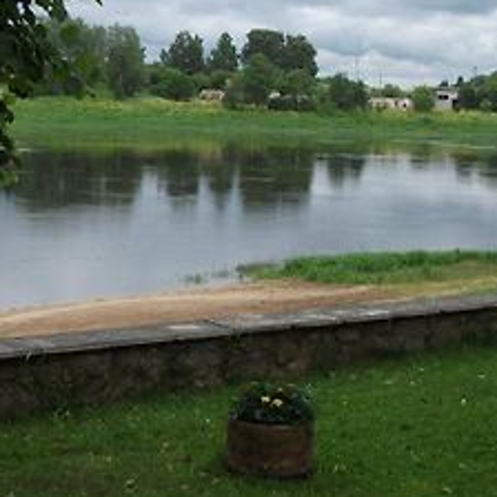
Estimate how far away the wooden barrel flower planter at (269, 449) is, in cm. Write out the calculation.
Edge pixels: (224, 447), (314, 452)
Physical size ~ 38.0 cm
Apparent size = sqrt((314 - 224)**2 + (452 - 447)**2) = 90 px
Focal length ~ 1090 px
Depth = focal length * physical size / apparent size = 1090 * 38.0 / 90 = 460.2 cm
